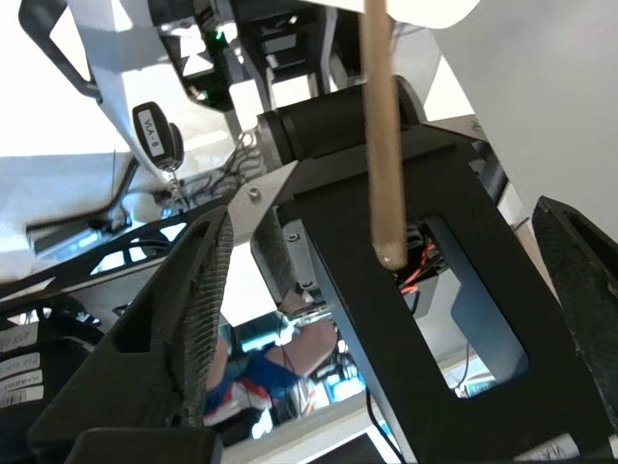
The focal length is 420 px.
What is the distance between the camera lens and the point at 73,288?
34.1 cm

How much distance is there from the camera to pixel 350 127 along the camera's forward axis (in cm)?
42.3

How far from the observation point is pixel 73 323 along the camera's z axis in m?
0.364

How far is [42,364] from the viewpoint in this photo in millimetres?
341

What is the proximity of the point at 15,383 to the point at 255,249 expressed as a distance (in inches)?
8.14

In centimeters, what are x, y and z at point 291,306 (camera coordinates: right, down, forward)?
(-2.0, 8.4, 47.1)

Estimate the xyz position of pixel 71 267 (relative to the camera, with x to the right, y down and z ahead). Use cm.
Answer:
(-19.3, 2.9, 35.1)

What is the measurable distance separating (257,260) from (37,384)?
192 mm

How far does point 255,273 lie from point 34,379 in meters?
0.186

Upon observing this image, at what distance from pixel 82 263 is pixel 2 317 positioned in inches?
2.73

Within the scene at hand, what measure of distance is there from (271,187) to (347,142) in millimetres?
99

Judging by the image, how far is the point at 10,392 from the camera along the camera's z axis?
0.329 m

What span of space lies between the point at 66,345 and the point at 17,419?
2.37 inches

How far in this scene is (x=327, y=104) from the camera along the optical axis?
0.441 meters

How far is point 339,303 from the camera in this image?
31.1 cm

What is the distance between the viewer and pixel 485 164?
1.200 ft

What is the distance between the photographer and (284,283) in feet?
1.377

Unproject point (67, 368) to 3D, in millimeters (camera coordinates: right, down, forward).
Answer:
(-196, 111, 350)
